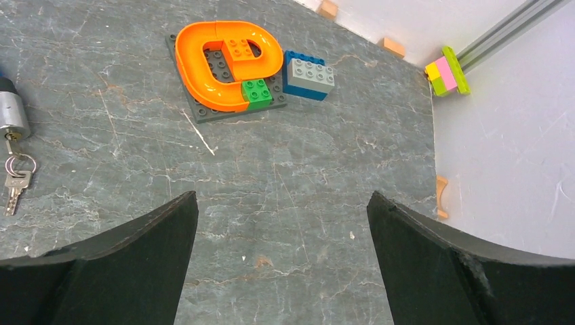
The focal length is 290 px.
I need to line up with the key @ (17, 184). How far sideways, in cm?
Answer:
left by 23.9cm
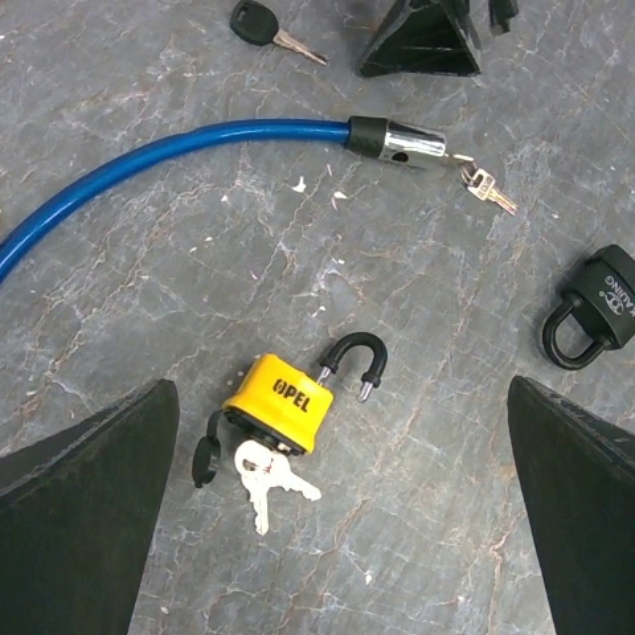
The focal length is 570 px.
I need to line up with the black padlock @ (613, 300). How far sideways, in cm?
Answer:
right by 17.5cm
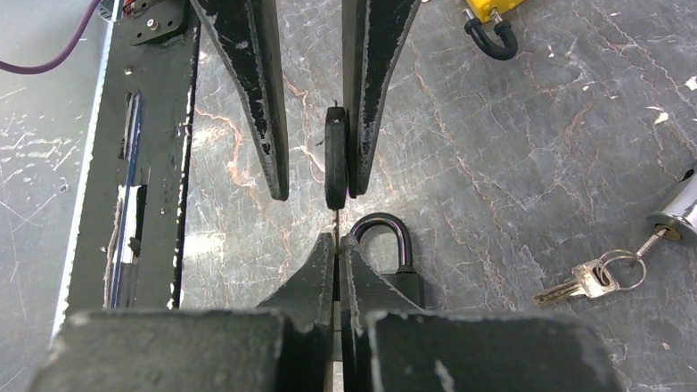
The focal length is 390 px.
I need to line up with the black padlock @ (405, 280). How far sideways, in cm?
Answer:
right by 3.7cm
